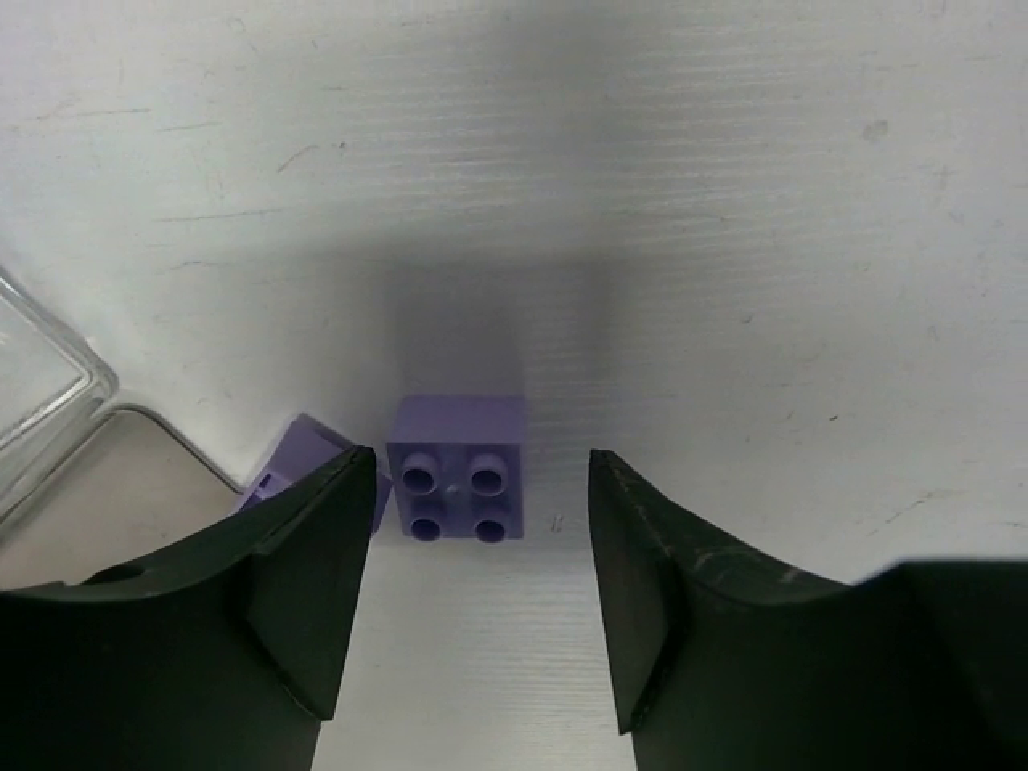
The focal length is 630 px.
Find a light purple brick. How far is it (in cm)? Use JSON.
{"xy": [458, 469], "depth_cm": 14.9}
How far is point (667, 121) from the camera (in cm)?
12.1
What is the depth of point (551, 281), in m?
0.141
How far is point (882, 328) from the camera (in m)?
0.141
